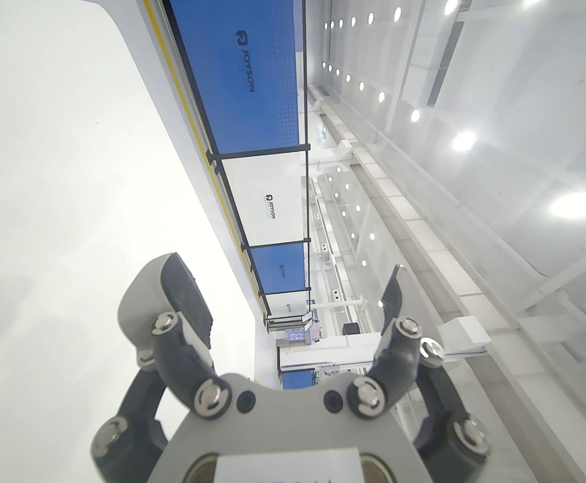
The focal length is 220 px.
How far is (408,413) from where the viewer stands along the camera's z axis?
3971 millimetres

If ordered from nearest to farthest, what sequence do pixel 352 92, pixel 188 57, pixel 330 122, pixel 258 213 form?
1. pixel 188 57
2. pixel 258 213
3. pixel 352 92
4. pixel 330 122

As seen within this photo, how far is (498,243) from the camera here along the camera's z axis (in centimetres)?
269.7

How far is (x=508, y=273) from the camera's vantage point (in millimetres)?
2647

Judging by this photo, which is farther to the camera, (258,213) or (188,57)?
(258,213)

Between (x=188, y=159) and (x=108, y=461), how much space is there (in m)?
2.100

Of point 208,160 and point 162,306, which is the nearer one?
point 162,306

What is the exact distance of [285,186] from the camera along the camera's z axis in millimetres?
2416

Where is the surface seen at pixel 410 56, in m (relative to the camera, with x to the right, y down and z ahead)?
(2.028, -3.346, 3.364)

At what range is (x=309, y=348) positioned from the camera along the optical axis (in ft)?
13.207

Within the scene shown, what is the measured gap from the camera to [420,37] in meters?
3.077

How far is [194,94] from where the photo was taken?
179.3 cm

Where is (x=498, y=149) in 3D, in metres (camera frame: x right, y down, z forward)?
(2.529, -1.287, 2.417)

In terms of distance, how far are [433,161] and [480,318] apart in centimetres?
256.1

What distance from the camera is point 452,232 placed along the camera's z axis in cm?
339.4

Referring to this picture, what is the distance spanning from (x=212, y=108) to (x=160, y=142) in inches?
77.51

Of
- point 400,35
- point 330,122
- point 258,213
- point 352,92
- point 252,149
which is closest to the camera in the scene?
point 252,149

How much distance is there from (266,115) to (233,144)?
438mm

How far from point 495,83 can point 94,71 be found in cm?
376.7

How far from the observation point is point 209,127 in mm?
1993

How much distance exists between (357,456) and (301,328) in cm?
425.1

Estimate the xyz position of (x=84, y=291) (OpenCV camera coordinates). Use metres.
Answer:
(-0.208, 0.036, 0.206)

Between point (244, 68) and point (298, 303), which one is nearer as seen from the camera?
point (244, 68)
